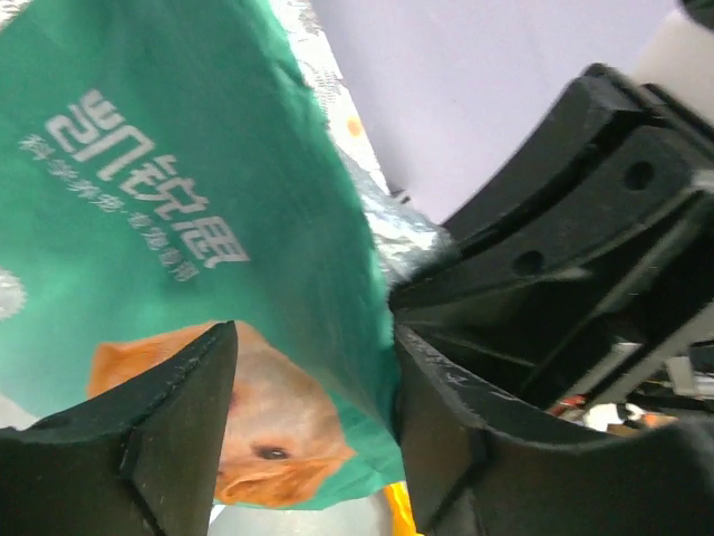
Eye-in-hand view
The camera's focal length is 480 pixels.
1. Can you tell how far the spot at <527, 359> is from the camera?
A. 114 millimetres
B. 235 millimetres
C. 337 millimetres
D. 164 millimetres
D
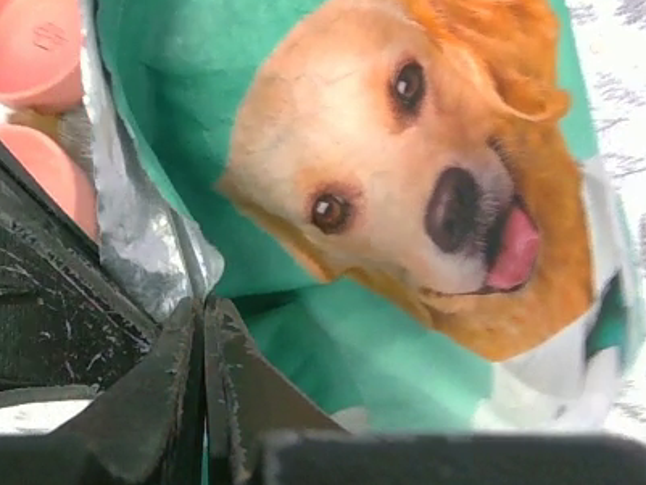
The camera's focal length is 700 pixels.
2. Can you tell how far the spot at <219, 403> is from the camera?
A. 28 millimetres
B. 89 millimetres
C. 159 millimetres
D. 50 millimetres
B
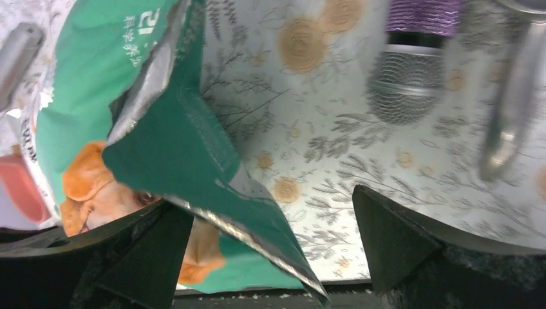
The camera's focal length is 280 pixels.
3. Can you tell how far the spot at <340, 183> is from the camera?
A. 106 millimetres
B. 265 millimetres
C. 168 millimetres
B
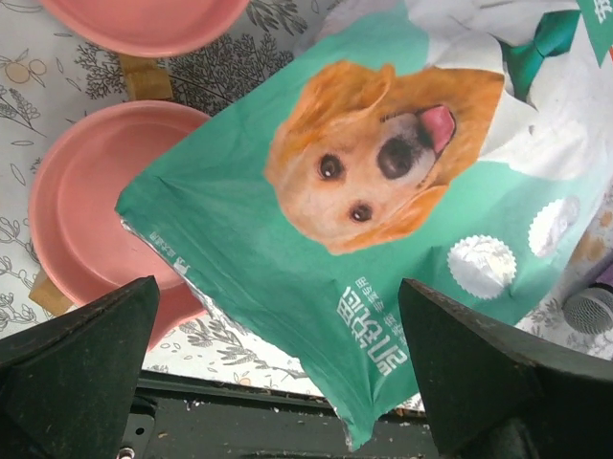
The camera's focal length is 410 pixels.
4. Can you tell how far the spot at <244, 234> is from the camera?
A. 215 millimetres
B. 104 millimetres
A
